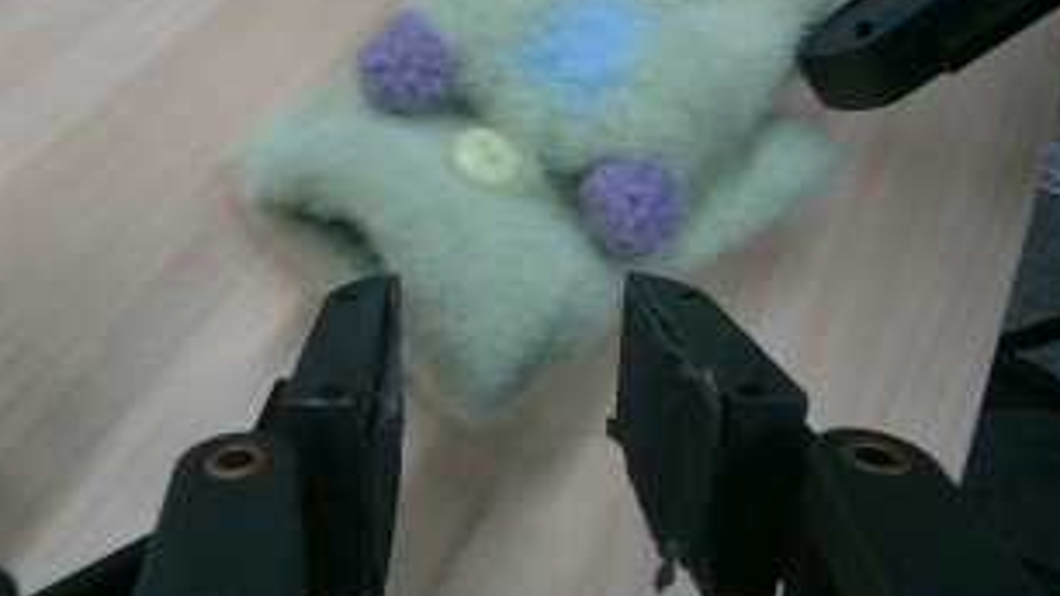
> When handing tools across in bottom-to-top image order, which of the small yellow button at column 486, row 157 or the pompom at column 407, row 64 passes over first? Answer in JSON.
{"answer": "the small yellow button"}
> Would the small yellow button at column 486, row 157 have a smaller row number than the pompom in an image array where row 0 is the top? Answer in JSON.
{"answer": "no"}
